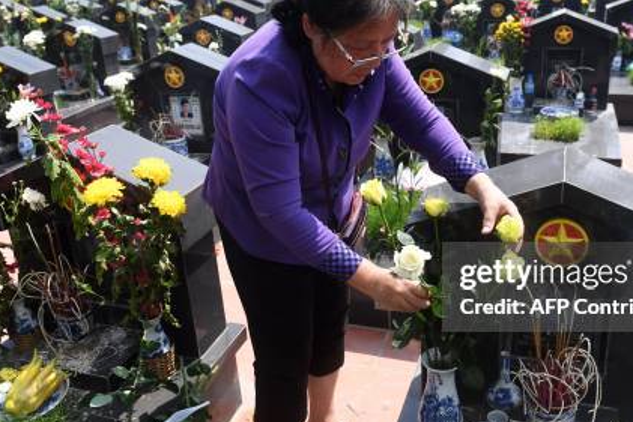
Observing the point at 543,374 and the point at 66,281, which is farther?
the point at 66,281

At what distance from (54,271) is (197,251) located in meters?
0.65

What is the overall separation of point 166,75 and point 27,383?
3.66 m

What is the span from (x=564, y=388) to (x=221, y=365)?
52.9 inches

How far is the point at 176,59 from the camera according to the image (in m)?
5.49

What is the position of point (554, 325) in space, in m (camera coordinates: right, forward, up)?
(0.77, 2.17, -0.37)

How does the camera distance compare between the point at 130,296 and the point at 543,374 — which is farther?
the point at 130,296

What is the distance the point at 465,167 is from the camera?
6.62 feet

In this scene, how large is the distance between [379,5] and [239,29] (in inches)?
275

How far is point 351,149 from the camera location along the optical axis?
1865mm

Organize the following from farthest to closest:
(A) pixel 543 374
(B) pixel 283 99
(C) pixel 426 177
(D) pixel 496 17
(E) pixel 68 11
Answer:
(E) pixel 68 11
(D) pixel 496 17
(C) pixel 426 177
(A) pixel 543 374
(B) pixel 283 99

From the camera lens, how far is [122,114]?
5.66 meters

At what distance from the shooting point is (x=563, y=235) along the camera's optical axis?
2.08 m

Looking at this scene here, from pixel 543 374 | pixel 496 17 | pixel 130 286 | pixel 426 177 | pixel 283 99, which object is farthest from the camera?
pixel 496 17

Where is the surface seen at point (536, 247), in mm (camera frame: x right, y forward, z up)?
(702, 2128, -116)

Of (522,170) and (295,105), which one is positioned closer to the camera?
(295,105)

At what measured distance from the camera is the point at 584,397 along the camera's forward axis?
2199mm

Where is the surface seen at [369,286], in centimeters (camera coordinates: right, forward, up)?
(13, 169, -19)

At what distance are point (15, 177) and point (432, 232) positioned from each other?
167 cm

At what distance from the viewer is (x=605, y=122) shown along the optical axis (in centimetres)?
565

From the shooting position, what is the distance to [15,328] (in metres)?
2.85

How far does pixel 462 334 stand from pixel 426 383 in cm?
23

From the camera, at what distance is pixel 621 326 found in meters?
2.12
